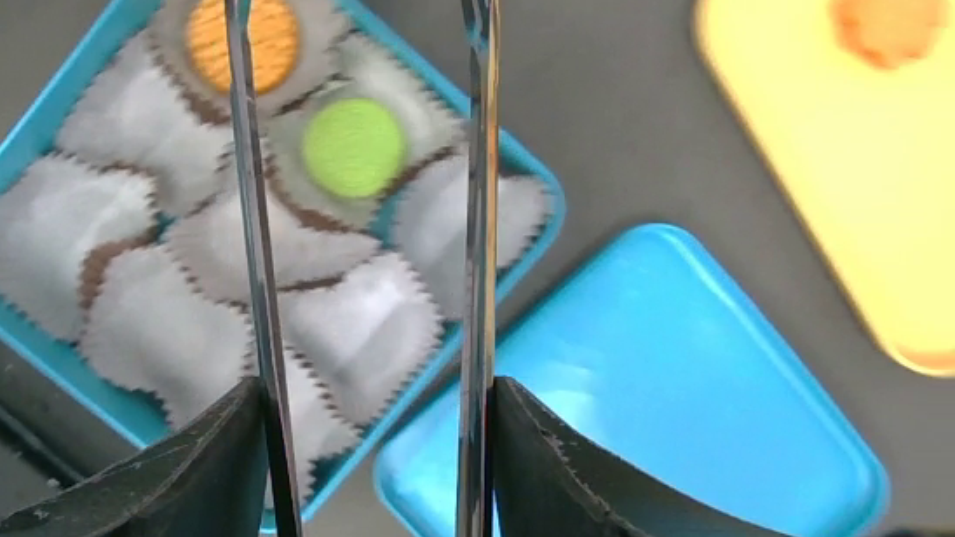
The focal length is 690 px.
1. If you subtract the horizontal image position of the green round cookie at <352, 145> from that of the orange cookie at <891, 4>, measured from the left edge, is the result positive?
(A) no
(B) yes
B
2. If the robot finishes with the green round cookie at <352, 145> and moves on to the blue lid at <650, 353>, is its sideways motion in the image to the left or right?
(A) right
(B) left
A
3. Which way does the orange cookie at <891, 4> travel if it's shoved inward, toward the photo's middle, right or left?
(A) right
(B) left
B
